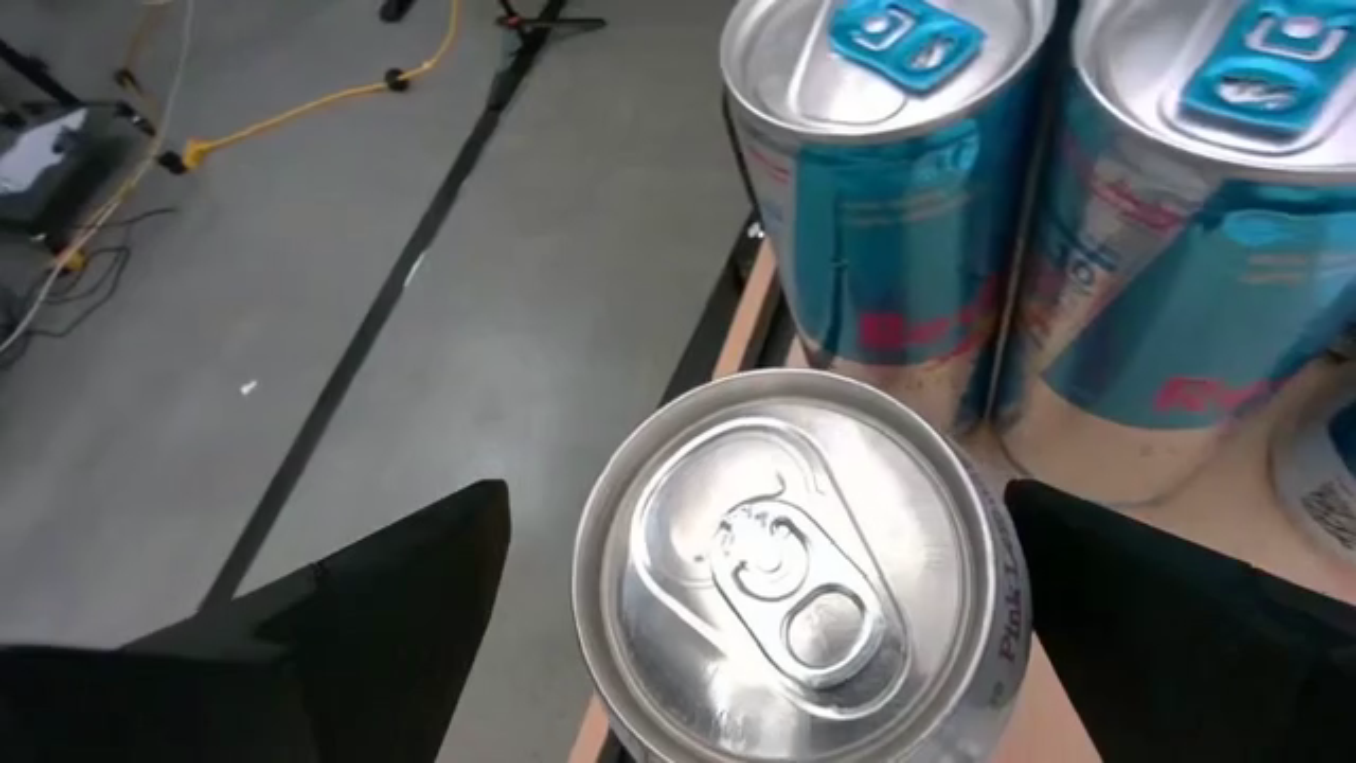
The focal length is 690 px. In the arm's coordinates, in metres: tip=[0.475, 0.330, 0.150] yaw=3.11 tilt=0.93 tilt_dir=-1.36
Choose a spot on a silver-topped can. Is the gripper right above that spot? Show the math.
Silver-topped can: at (795, 562)
Spot straight below the gripper: (747, 508)
Error right in the picture ≈ 0.010 m
Error up in the picture ≈ -0.016 m
Picture right, in the arm's axes = (cos(yaw), sin(yaw)) = (cos(3.11), sin(3.11)) = (-1.000, 0.032)
Picture up, in the arm's axes = (-sin(yaw), cos(yaw)) = (-0.032, -1.000)
Move = error right × picture right + error up × picture up = 0.010 × (-1.000, 0.032) + (-0.016) × (-0.032, -1.000) = (-0.009, 0.016) m
Target = tip + move = (0.475, 0.330) + (-0.009, 0.016) = (0.466, 0.346) m
Distance to move = √((-0.009)² + 0.016²) = 0.018 m
Lined up (within 0.02 m)? 0.018 < 0.02, so yes
